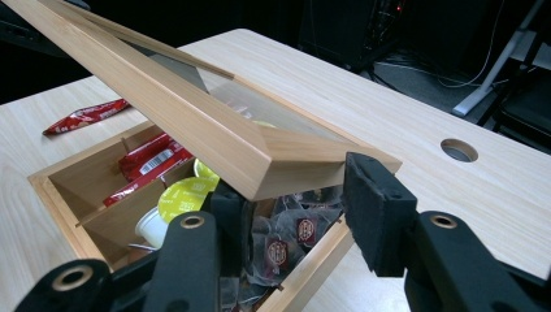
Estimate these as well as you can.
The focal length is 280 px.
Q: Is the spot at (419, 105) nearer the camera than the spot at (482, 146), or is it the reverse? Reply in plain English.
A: The nearer to the camera, of the spot at (419, 105) and the spot at (482, 146), is the spot at (482, 146).
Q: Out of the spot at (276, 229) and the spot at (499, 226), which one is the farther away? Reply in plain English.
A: Out of the spot at (276, 229) and the spot at (499, 226), the one further from the camera is the spot at (499, 226).
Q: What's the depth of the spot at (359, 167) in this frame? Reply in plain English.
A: Along the camera's viewing axis, the spot at (359, 167) is 9.2 centimeters out.
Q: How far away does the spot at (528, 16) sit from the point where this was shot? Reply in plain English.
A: The distance between the camera and the spot at (528, 16) comes out to 143.3 centimeters.
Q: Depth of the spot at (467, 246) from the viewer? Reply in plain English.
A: The distance between the lens and the spot at (467, 246) is 5.9 centimeters.
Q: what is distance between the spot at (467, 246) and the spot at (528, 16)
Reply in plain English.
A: The direct distance between the spot at (467, 246) and the spot at (528, 16) works out to 199.9 centimeters.
